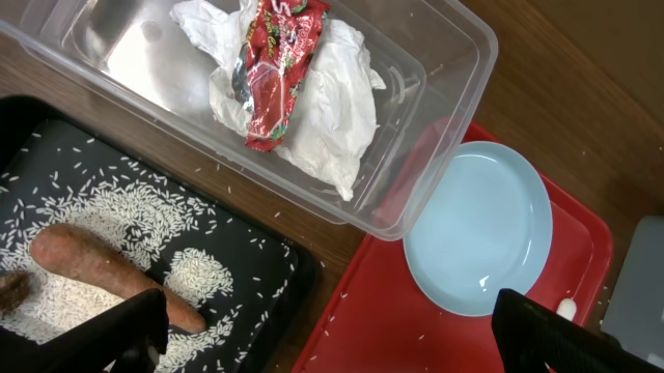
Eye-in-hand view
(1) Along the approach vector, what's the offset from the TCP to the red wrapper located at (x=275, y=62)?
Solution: The axial distance from the jaws to the red wrapper located at (x=275, y=62) is 0.223 m.
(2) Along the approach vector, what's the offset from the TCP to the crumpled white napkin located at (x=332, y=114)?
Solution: The axial distance from the jaws to the crumpled white napkin located at (x=332, y=114) is 0.229 m.
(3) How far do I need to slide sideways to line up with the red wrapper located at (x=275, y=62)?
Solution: Compared with the fingertips, the red wrapper located at (x=275, y=62) sits off to the side by 0.047 m to the left.
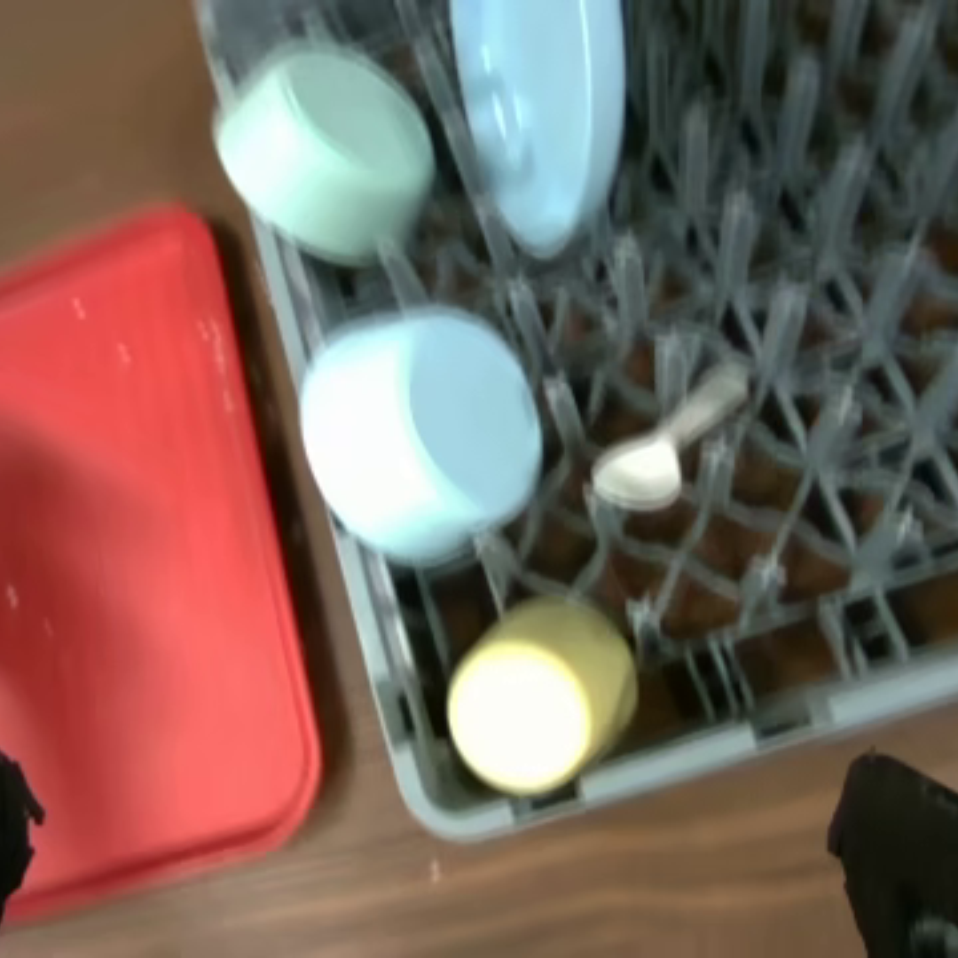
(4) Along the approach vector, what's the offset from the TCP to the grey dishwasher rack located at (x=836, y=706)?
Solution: The axial distance from the jaws to the grey dishwasher rack located at (x=836, y=706) is 0.193 m.
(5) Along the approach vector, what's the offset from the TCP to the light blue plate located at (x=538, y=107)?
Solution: The axial distance from the jaws to the light blue plate located at (x=538, y=107) is 0.419 m.
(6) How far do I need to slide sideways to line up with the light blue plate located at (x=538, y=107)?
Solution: Compared with the fingertips, the light blue plate located at (x=538, y=107) sits off to the side by 0.055 m to the right.
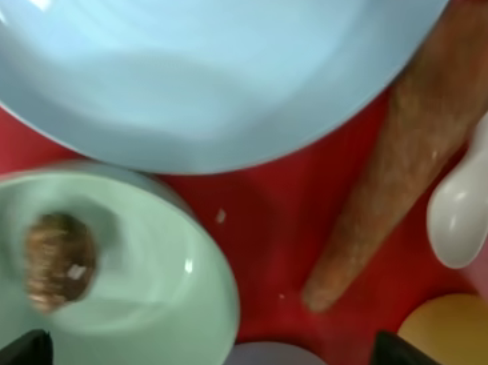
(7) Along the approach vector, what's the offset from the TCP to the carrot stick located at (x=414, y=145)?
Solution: The axial distance from the jaws to the carrot stick located at (x=414, y=145) is 0.078 m.
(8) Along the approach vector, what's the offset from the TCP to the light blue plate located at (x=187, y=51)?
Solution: The axial distance from the jaws to the light blue plate located at (x=187, y=51) is 0.100 m.
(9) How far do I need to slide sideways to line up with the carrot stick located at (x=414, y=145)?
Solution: Compared with the fingertips, the carrot stick located at (x=414, y=145) sits off to the side by 0.073 m to the right.
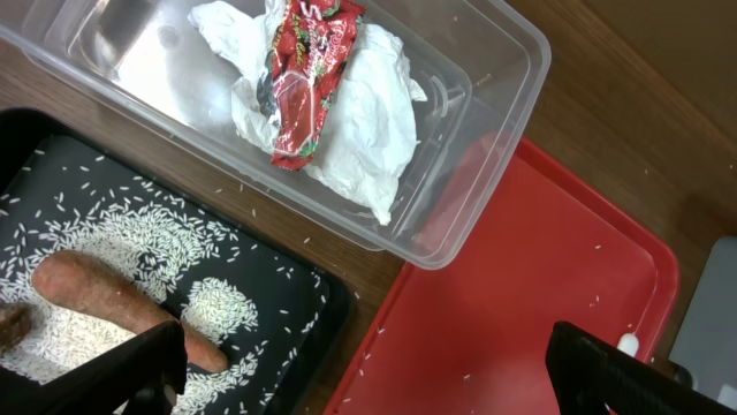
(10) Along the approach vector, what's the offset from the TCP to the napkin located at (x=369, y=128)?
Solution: The axial distance from the jaws to the napkin located at (x=369, y=128) is 0.229 m.
